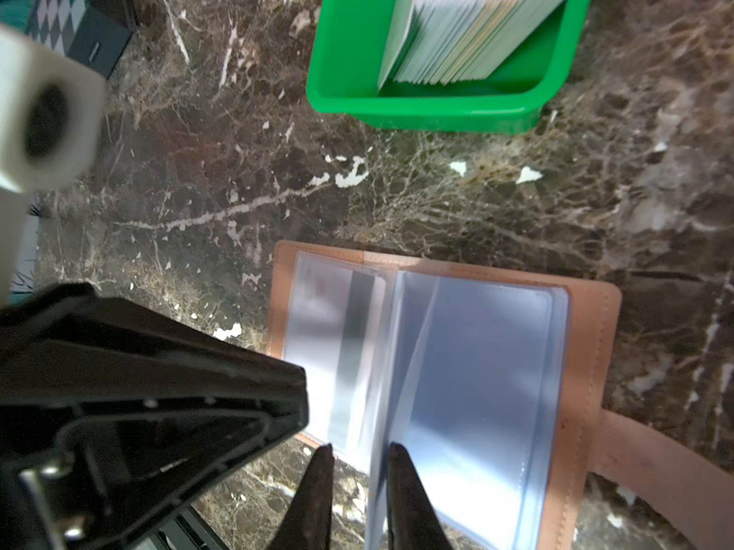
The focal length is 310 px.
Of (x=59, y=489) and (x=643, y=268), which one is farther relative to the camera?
(x=643, y=268)

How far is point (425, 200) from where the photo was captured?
0.15 metres

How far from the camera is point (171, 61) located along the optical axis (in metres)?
0.27

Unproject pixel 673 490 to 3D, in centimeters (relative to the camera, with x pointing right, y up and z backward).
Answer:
(9.9, -6.5, -10.0)

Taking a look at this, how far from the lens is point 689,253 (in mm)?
102

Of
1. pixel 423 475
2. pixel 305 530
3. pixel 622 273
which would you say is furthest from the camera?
pixel 423 475

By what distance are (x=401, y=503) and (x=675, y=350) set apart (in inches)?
4.00

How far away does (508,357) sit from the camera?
121 millimetres

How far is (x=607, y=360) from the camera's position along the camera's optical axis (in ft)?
0.36

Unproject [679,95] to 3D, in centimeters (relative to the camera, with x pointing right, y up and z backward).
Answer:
(10.1, 5.5, -10.5)

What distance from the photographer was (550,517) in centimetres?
11.5

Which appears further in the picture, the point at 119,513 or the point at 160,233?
the point at 160,233

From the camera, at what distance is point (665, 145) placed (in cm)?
10.6

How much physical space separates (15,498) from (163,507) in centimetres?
3.6

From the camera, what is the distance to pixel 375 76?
0.15 meters

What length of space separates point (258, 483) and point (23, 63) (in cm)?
21.7

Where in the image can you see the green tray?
(420, 104)

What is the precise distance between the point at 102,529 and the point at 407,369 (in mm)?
113
